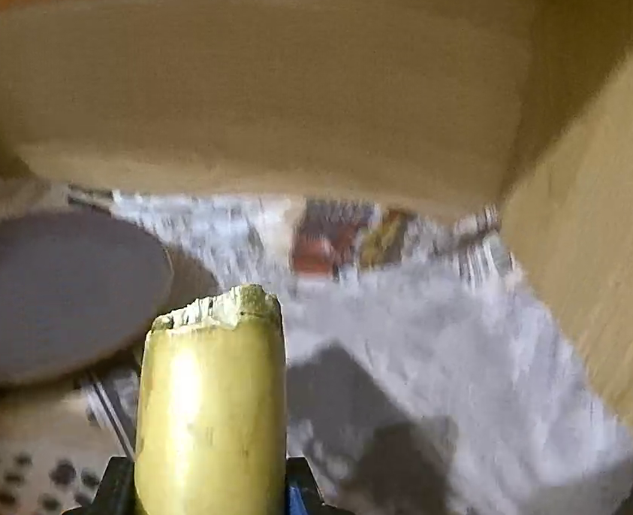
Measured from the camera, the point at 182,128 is 36.5 centimetres away.
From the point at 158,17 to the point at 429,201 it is 26.6 centimetres.
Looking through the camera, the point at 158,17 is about 31.8 centimetres away.
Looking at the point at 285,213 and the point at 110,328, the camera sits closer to the point at 110,328.
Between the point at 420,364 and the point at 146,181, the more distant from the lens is the point at 146,181.
